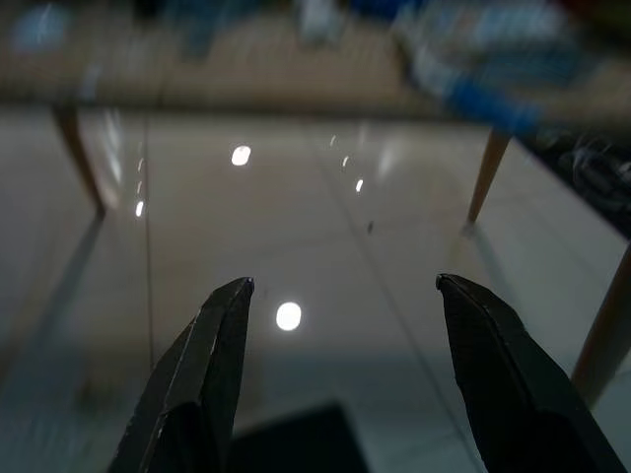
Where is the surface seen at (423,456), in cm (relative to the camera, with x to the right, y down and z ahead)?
(21.0, 43.7, 77.4)

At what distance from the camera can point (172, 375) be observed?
72 millimetres

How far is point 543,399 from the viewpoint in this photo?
0.067m

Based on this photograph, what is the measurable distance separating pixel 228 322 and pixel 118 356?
931mm

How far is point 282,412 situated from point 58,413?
0.444m

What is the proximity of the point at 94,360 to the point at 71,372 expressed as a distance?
4.6cm

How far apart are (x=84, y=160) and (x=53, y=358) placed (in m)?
0.452

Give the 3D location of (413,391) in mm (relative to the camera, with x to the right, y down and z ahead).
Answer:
(209, 339, 847)

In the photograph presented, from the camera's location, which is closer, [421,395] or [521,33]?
[521,33]

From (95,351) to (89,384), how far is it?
2.98 inches

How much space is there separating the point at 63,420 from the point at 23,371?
0.150 metres

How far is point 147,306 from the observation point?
0.966 metres

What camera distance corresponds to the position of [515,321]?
0.083m

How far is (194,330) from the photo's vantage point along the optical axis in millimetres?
83

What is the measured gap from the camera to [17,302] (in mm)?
942

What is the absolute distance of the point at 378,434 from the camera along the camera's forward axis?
0.801 metres

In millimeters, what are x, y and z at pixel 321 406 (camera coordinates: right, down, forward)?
(14, 361, 825)

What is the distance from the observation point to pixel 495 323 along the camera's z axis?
8.3cm

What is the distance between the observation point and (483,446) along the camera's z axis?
8.1 cm
